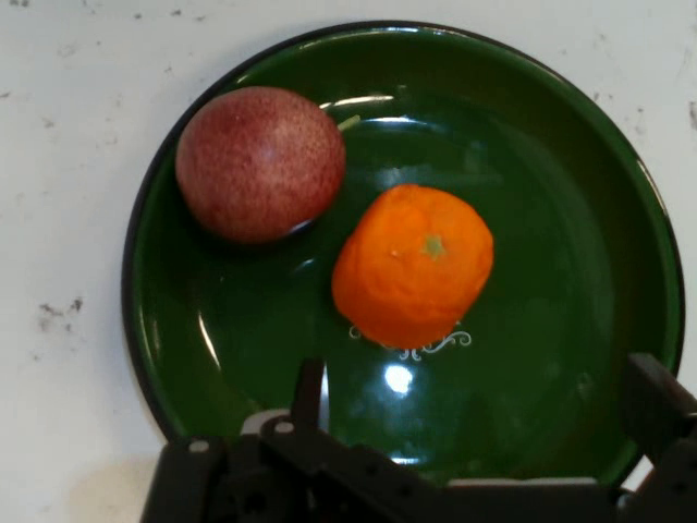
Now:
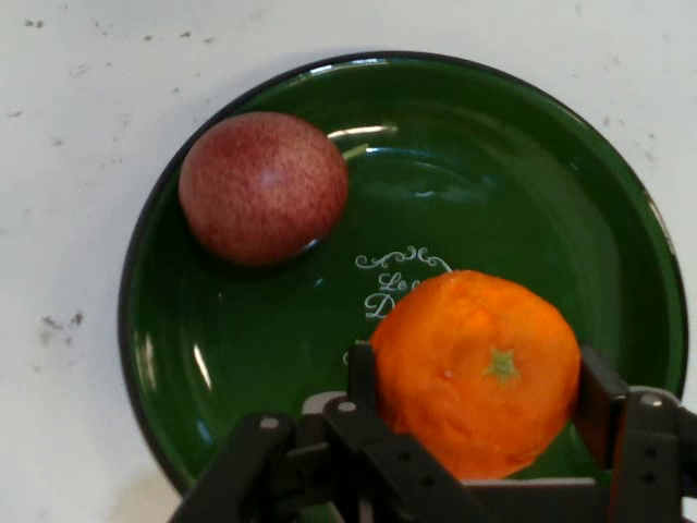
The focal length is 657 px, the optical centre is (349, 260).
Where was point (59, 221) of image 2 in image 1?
[54, 205]
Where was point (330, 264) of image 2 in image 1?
[332, 240]
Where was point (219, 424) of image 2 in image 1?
[228, 403]
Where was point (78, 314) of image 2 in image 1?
[78, 299]
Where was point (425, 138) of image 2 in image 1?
[422, 110]
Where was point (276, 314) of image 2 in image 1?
[280, 292]
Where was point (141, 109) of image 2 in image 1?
[132, 88]
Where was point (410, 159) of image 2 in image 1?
[408, 132]
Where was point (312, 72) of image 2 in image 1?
[307, 45]
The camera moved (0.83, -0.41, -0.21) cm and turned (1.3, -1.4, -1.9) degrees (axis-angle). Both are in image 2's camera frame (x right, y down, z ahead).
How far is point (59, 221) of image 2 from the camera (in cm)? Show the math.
In image 1: (54, 205)
Lens distortion: small
With the camera's turn undone = (54, 205) rotated by (-1.3, 1.4, 1.9) degrees = (75, 211)
Disparity in x = 75 - 59 = 16 px
Pixels from centre = 75 - 349 = -274 px
Depth = (focal length * move right - pixels from centre * move ahead) / disparity = (657 * 0.83 - (-274) * (-0.21)) / 16 = (545.31 - 57.54) / 16 = 487.77 / 16 = 30.5 cm
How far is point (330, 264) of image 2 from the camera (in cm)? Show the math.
In image 1: (332, 240)
Lens distortion: small
With the camera's turn undone = (332, 240) rotated by (-1.3, 1.4, 1.9) degrees = (348, 255)
Disparity in x = 348 - 330 = 18 px
Pixels from centre = 348 - 349 = -1 px
Depth = (focal length * move right - pixels from centre * move ahead) / disparity = (657 * 0.83 - (-1) * (-0.21)) / 18 = (545.31 - 0.21) / 18 = 545.1 / 18 = 30.3 cm
